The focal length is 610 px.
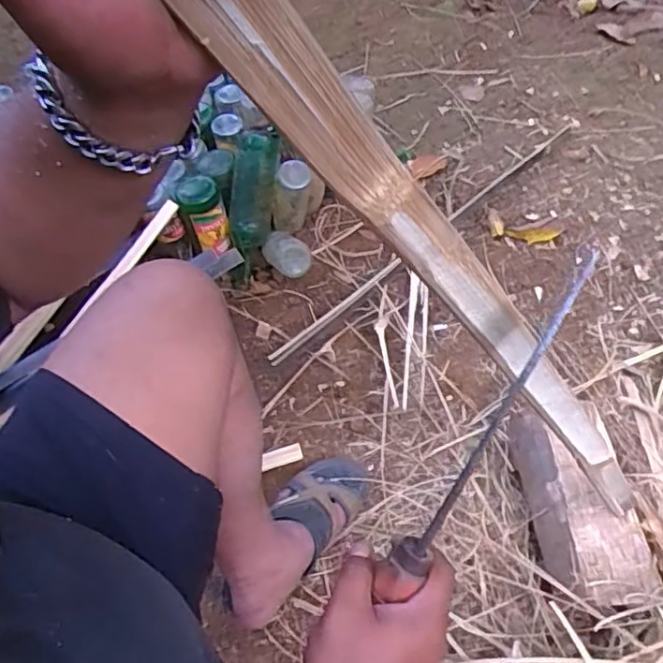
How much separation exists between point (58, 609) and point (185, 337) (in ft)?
0.952

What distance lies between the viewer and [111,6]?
178 millimetres

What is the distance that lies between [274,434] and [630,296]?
0.693m

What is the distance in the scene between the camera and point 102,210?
0.968 feet

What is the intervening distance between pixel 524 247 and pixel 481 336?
0.831m

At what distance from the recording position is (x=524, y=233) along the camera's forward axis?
1.199 meters

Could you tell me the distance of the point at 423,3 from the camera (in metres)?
1.722

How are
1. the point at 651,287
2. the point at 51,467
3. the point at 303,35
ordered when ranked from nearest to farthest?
1. the point at 303,35
2. the point at 51,467
3. the point at 651,287

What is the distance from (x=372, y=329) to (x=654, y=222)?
64.2cm

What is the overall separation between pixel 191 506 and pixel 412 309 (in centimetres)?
61.8

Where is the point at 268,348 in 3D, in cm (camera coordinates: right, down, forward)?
(-10.8, 3.0, 104.6)

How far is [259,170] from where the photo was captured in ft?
3.311

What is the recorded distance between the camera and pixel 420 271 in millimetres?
334

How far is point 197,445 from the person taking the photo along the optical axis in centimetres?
57.4

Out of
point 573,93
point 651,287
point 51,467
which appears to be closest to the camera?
point 51,467

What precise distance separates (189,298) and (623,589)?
60.8 cm

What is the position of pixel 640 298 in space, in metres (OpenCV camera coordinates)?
(0.564, -0.061, 1.115)

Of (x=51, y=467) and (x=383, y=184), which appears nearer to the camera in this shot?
(x=383, y=184)

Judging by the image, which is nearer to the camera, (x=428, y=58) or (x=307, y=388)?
(x=307, y=388)

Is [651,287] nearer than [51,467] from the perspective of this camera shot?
No

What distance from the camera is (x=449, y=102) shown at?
1.453 m

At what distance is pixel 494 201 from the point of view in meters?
1.250

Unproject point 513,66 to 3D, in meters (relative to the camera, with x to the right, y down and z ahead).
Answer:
(0.460, -0.671, 1.541)
